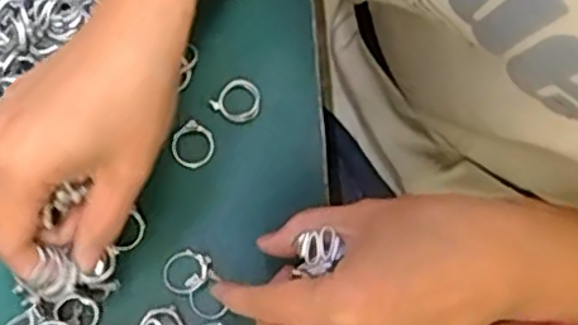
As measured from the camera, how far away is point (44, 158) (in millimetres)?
271

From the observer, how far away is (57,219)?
30.8 centimetres

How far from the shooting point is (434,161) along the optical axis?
452 mm

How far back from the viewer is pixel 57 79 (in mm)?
280

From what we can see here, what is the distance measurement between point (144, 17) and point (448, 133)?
7.62 inches

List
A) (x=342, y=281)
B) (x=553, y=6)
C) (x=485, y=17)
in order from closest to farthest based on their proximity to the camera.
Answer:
(x=553, y=6), (x=485, y=17), (x=342, y=281)

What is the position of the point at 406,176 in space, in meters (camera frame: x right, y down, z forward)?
(0.072, 0.009, 0.451)

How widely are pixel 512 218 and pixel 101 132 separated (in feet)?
0.54

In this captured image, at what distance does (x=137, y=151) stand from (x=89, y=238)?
4.6 centimetres

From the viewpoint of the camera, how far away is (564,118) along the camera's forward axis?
264 mm

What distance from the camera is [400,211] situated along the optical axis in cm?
29.9

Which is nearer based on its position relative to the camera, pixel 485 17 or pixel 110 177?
pixel 485 17

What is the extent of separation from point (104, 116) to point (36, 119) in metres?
0.03

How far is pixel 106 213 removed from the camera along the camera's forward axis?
0.30m

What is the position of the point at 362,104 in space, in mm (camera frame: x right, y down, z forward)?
(47, -38, 472)

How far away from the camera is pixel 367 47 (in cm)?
48.7

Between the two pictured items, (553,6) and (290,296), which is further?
(290,296)

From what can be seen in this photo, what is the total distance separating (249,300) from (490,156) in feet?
0.54

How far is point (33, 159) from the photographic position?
0.885 feet

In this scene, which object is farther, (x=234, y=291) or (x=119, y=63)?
(x=234, y=291)

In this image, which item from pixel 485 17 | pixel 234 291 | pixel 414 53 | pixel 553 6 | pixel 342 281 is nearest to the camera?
pixel 553 6

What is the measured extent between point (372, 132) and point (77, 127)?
23.1 cm

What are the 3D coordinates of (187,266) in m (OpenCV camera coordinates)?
(-0.049, 0.050, 0.353)
